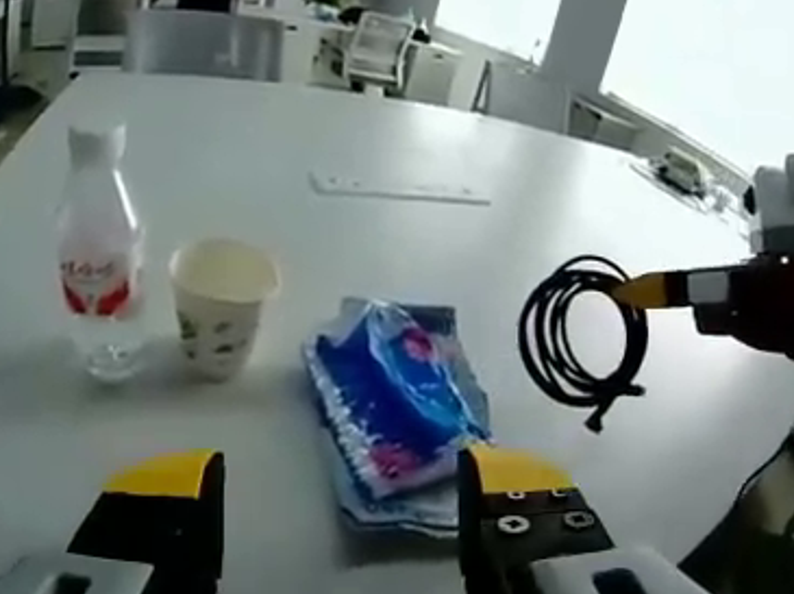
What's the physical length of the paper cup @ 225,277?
Approximately 93 millimeters
